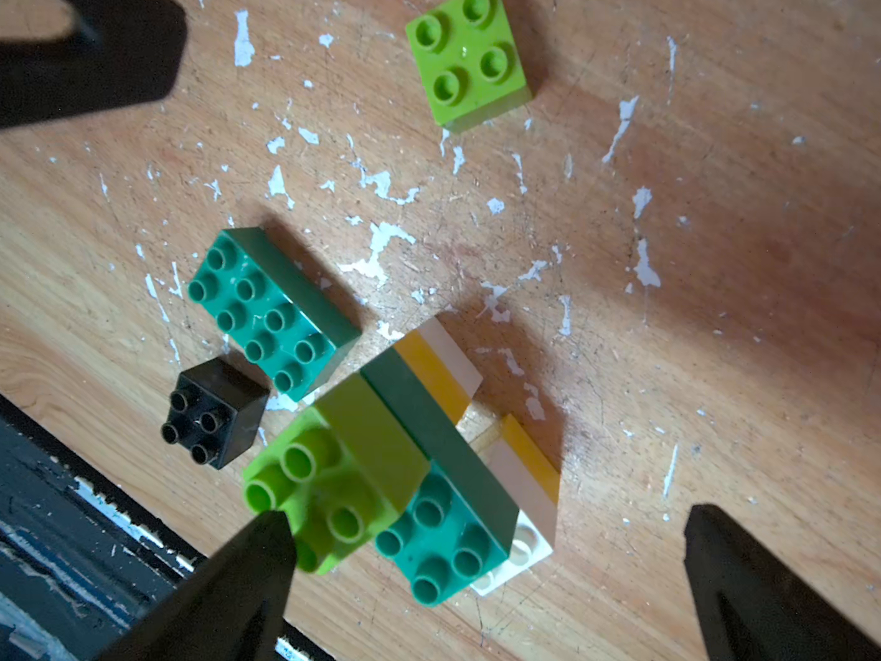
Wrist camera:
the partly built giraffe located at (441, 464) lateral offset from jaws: 14 millimetres to the left
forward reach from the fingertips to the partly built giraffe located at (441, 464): 21 millimetres
